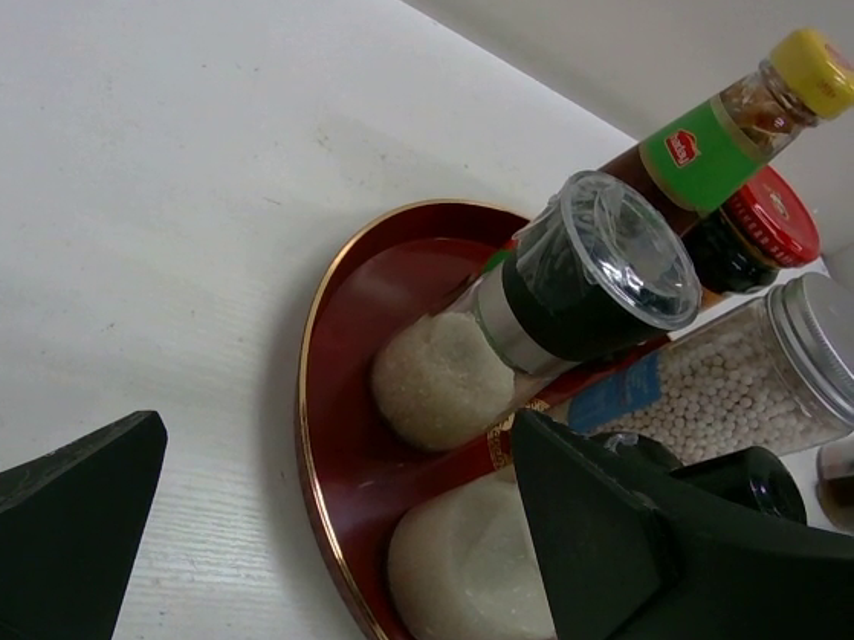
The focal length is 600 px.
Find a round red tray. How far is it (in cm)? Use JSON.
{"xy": [411, 257], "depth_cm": 34.4}
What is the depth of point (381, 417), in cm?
28.0
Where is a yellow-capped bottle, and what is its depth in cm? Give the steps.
Position in the image: (689, 165)
Edges: (712, 97), (763, 165)
Size in the image = sqrt((763 - 712)^2 + (165 - 97)^2) = 85 px
Real size ≈ 3.3 cm
Depth = focal length * real size / size in the image = 600 * 3.3 / 85 = 23.3 cm
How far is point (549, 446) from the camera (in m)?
0.122
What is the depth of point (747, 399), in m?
0.216
